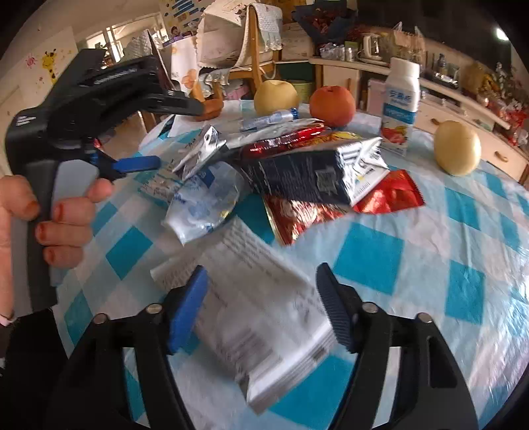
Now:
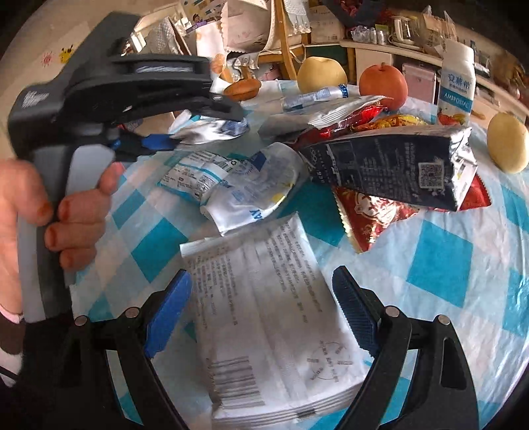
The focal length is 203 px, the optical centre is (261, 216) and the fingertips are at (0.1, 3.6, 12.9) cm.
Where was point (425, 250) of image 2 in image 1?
[352, 247]
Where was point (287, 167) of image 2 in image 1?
[232, 187]
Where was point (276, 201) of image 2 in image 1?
[224, 216]
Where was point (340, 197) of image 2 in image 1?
[269, 203]
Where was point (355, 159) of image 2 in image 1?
[277, 173]
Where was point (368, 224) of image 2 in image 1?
[290, 224]
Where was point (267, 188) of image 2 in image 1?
[216, 203]
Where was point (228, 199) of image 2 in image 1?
[185, 214]
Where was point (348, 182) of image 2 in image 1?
[276, 191]
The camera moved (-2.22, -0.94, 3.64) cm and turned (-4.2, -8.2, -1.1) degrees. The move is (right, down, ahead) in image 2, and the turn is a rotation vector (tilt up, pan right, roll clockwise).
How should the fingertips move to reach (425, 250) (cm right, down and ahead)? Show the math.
In image 1: (352, 247)
Lens distortion: too large to triangulate
Depth ≈ 11.0 cm
Right of the camera ≈ 11.9 cm
Down from the camera ≈ 2.5 cm
From the fingertips = (right, down, depth) - fingertips = (11.9, 2.5, 11.0) - (0.1, 3.6, 12.9) = (11.8, -1.1, -1.9) cm
Would the fingertips close on that exact spot? no
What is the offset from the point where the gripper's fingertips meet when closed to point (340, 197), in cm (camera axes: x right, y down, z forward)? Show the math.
In image 1: (269, 203)
Lens distortion: too large to triangulate
Depth ≈ 13.0 cm
Right of the camera ≈ 5.4 cm
Down from the camera ≈ -1.3 cm
From the fingertips = (right, down, depth) - fingertips = (5.4, -1.3, 13.0) - (0.1, 3.6, 12.9) = (5.3, -4.9, 0.1) cm
Would the fingertips close on that exact spot? no
